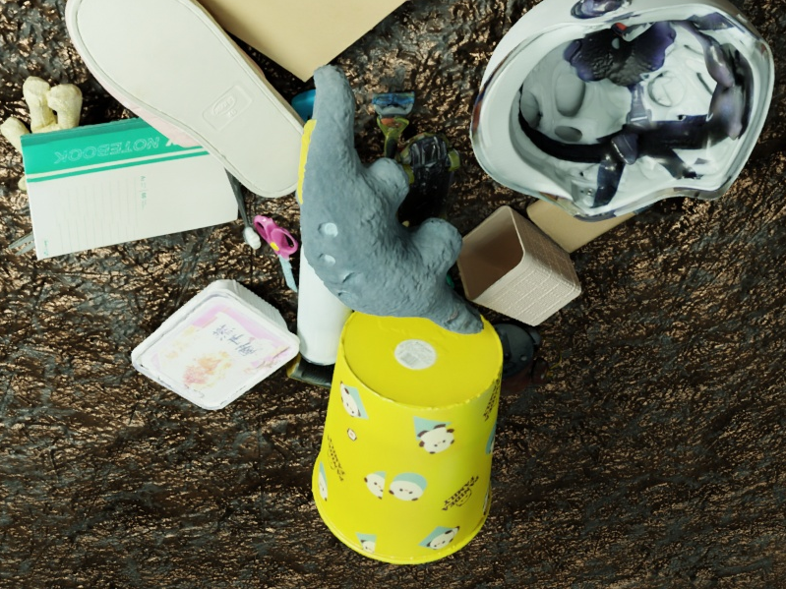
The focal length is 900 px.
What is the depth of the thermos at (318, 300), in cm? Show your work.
Opposite edges: (301, 245), (329, 365)
Actual size across the view ~ 14.0 cm
Apparent size = sqrt((329 - 301)**2 + (365 - 245)**2) = 123 px
Distance = focal length * actual size / apparent size = 900 * 14.0 / 123 = 102.4 cm
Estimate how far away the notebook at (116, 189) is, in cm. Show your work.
Opposite edges: (29, 211), (226, 172)
Actual size across the view ~ 19.8 cm
Apparent size = sqrt((226 - 29)**2 + (211 - 172)**2) = 201 px
Distance = focal length * actual size / apparent size = 900 * 19.8 / 201 = 88.7 cm
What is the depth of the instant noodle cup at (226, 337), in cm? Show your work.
Opposite edges: (165, 387), (271, 304)
Actual size across the view ~ 16.0 cm
Apparent size = sqrt((271 - 165)**2 + (387 - 304)**2) = 135 px
Distance = focal length * actual size / apparent size = 900 * 16.0 / 135 = 106.7 cm
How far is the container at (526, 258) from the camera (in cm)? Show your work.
Opposite edges: (467, 234), (558, 311)
Actual size across the view ~ 13.6 cm
Apparent size = sqrt((558 - 467)**2 + (311 - 234)**2) = 119 px
Distance = focal length * actual size / apparent size = 900 * 13.6 / 119 = 102.9 cm
